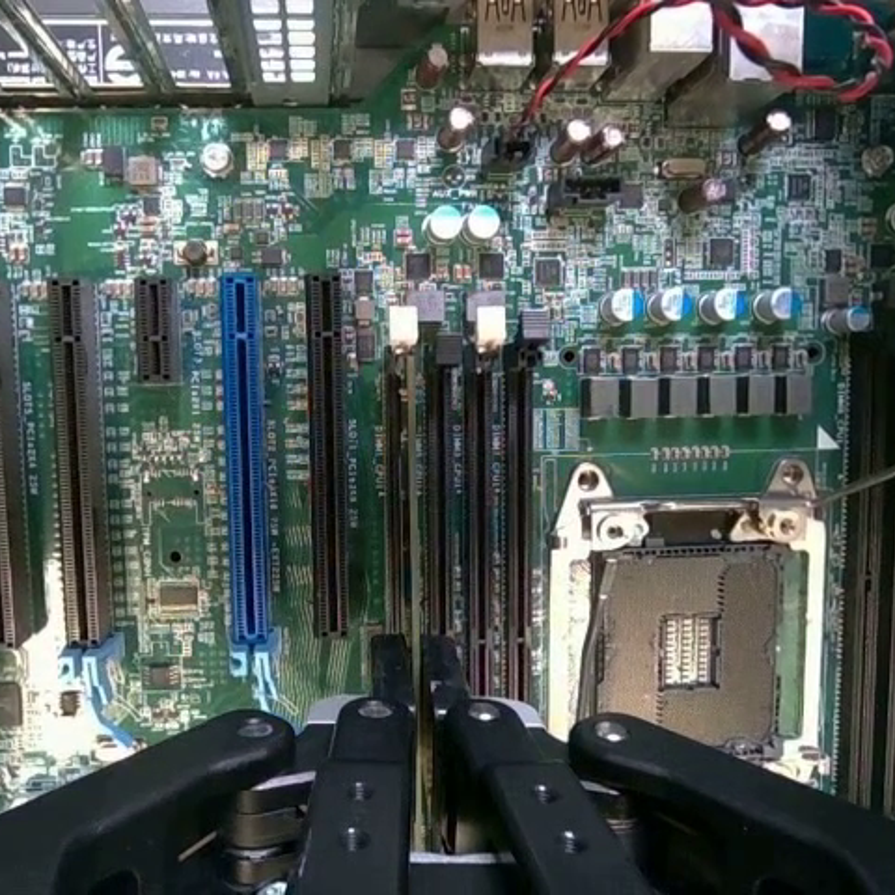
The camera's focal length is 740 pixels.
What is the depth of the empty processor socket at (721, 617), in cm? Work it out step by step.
Physical size ≈ 7.6 cm
Edge pixels: (550, 613), (818, 620)
Size in pixels = √((818 − 550)² + (620 − 613)²) = 268 px
Distance = focal length × physical size / size in pixels = 740 × 7.6 / 268 = 21.0 cm
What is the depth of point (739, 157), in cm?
18.9
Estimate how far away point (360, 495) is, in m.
0.190
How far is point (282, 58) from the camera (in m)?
0.157
